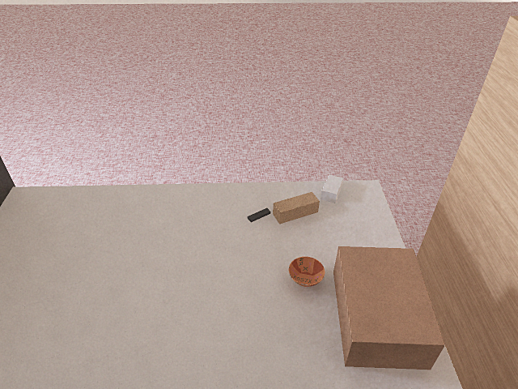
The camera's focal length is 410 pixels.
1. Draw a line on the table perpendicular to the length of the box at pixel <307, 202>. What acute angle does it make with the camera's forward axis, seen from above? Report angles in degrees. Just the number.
23
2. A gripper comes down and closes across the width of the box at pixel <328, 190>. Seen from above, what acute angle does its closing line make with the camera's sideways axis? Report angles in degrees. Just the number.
22
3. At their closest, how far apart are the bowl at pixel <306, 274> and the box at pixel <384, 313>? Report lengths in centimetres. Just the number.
3
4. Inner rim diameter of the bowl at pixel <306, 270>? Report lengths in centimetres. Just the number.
8
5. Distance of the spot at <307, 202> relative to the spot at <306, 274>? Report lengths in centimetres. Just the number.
23
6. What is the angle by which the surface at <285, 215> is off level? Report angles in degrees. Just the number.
89
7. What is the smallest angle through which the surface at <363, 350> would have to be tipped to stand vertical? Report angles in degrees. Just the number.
0
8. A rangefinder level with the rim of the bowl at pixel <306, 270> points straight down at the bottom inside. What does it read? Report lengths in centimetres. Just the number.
3
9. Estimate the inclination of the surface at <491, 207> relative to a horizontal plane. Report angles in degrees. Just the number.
90
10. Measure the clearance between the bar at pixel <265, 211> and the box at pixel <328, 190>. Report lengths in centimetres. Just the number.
16
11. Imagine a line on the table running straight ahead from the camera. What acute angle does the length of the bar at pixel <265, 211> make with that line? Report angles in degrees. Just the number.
57
